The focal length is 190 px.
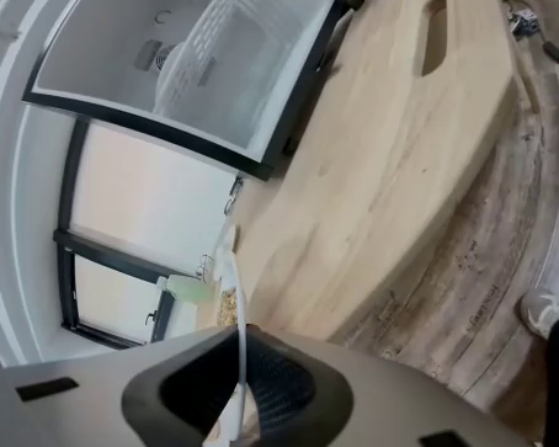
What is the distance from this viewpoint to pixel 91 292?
0.883 metres

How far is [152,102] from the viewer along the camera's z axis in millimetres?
333

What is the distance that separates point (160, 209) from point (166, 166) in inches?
10.00

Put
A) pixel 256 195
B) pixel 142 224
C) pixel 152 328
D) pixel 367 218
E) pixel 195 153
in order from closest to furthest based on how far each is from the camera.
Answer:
1. pixel 367 218
2. pixel 195 153
3. pixel 256 195
4. pixel 142 224
5. pixel 152 328

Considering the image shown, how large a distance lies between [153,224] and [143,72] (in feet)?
2.849

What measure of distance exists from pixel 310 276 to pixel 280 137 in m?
0.198

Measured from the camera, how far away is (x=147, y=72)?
0.308m

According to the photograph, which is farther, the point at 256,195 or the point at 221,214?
the point at 221,214

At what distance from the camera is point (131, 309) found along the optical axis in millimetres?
1023

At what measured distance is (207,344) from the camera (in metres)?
0.075

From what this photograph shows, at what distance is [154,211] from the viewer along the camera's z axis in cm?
93.3

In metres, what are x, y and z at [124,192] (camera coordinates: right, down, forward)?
(-0.885, -0.194, 0.851)

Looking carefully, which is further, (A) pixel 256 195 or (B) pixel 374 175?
(A) pixel 256 195

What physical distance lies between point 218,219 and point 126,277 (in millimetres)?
766

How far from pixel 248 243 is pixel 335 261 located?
0.227m

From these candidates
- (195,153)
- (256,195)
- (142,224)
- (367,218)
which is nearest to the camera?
(367,218)

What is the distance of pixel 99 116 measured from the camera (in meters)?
0.166

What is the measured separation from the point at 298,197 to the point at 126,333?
176.1 centimetres

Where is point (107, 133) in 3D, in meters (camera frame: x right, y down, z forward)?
(-0.943, -0.538, 0.731)

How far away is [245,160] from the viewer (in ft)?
0.824

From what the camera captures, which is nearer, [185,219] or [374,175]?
[374,175]

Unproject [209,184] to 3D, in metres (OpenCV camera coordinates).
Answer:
(-0.385, -0.226, 0.987)

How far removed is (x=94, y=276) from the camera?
868 millimetres
